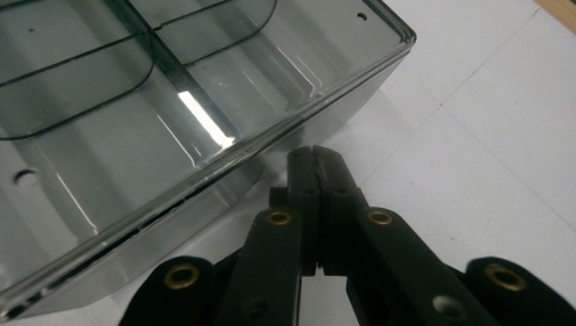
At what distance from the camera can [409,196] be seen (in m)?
0.129

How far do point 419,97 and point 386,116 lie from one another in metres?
0.025

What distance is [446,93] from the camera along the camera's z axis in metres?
0.159

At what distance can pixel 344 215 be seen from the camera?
77 millimetres

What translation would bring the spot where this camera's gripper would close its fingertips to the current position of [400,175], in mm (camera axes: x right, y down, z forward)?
(41, -1, 19)

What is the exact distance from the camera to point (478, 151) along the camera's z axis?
0.486 ft

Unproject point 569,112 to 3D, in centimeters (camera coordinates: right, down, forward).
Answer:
(17.0, -3.1, 17.6)

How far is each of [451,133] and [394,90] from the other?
0.036 meters

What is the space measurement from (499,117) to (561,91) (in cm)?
6.2

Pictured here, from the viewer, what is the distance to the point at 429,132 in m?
0.145

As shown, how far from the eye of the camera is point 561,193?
150 millimetres

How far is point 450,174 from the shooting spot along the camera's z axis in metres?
0.138

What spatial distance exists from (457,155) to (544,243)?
55mm

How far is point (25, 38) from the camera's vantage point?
108 millimetres

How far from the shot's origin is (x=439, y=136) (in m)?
0.146

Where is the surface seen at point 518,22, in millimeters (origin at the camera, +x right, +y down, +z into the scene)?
(160, -97, 203)

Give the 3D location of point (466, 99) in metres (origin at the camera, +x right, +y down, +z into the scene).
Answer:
(0.098, -0.035, 0.161)

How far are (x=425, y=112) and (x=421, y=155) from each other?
2.6 cm

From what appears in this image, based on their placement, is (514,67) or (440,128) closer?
(440,128)

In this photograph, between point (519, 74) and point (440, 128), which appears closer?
point (440, 128)

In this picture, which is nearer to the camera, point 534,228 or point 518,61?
point 534,228

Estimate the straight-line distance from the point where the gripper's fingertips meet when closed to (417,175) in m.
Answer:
0.055

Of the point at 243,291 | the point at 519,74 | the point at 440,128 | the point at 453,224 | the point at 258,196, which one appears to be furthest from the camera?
the point at 519,74

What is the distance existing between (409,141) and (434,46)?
72mm

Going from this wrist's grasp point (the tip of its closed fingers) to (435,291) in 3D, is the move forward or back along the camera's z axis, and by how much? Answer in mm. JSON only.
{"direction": "back", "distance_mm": 62}

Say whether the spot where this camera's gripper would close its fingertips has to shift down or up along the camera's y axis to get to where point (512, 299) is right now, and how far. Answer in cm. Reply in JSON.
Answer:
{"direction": "down", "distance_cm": 1.7}

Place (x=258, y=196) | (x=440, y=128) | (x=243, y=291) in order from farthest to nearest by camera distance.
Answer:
(x=440, y=128)
(x=258, y=196)
(x=243, y=291)
